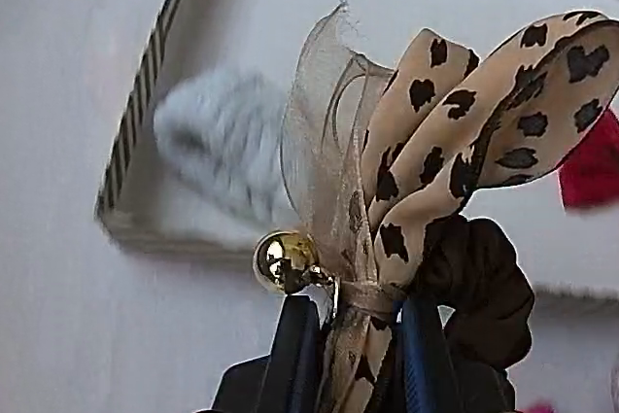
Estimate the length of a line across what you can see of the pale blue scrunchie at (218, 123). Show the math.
True span ≈ 6.0 cm
Edges: (216, 68), (224, 209)
Span in pixels = sqrt((224 - 216)^2 + (209 - 68)^2) = 141 px
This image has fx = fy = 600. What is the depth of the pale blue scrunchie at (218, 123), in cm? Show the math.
Depth = focal length * true span / span in pixels = 600 * 6.0 / 141 = 25.5 cm
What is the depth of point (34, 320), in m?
0.22
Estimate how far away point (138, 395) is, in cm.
21.9
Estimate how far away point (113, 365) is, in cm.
22.3
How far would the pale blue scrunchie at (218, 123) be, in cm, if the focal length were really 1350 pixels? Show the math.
Depth = focal length * true span / span in pixels = 1350 * 6.0 / 141 = 57.4 cm
